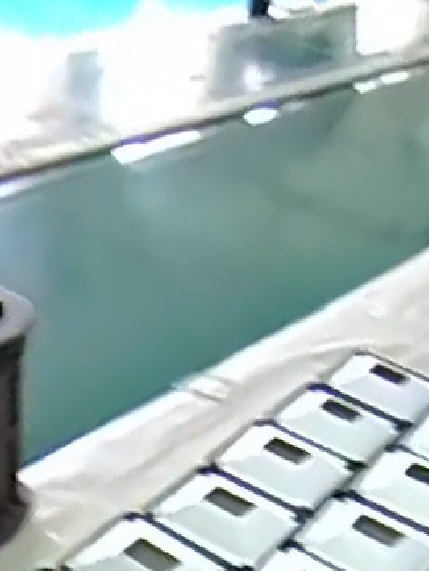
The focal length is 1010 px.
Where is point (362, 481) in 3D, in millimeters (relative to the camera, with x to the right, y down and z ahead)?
(97, 129, 655)

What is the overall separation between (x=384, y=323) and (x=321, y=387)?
0.164 metres

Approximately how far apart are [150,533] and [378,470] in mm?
171

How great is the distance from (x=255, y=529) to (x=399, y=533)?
0.285 feet

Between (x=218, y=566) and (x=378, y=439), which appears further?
(x=378, y=439)

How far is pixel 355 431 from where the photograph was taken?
70.5cm

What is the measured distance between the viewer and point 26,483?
2.029ft

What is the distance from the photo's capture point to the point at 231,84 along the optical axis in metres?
2.135

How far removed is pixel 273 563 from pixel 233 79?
1.644 m

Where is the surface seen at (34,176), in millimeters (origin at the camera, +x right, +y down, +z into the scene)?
(-196, -118, 1125)

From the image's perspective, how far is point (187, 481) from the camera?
63.9cm

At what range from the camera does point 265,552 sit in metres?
0.584

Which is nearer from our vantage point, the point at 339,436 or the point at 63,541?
the point at 63,541

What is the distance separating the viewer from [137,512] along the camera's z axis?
0.603 meters

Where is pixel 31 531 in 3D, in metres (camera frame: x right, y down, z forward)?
(-0.106, 0.143, 0.581)

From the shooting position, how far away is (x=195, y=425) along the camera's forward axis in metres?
0.690

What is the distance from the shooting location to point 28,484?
61.7 cm

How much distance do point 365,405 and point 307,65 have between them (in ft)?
3.775

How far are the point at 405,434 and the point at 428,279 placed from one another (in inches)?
11.95

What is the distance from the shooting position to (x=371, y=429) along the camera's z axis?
2.338 feet
